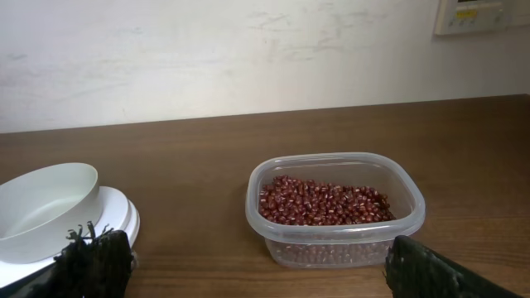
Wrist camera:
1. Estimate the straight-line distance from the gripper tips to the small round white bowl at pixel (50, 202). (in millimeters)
About 350 mm straight-line.
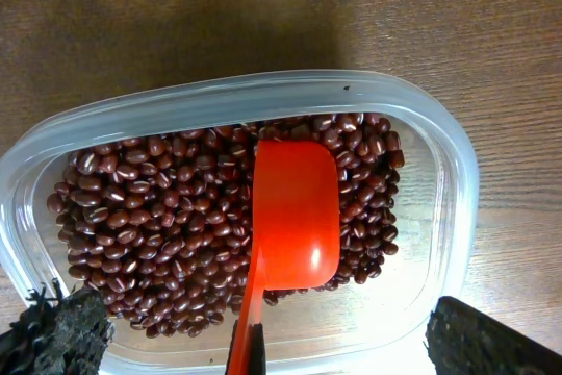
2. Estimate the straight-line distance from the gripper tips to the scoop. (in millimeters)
About 21 mm straight-line.
